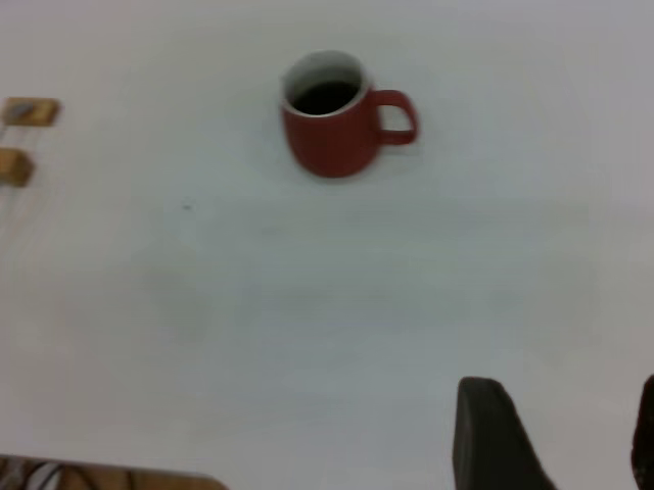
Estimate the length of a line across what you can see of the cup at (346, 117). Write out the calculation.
Physical size ≈ 10.2 cm
Edge pixels: (311, 54), (371, 161)
Size in the image = √((371 − 311)² + (161 − 54)²) = 123 px
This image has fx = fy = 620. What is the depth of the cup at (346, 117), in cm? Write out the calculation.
Distance = focal length × physical size ÷ size in the image = 620 × 10.2 ÷ 123 = 51.4 cm
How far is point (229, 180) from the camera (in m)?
0.547
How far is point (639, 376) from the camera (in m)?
0.424
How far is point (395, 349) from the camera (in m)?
0.454
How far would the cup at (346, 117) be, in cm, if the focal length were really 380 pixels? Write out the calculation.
Distance = focal length × physical size ÷ size in the image = 380 × 10.2 ÷ 123 = 31.5 cm
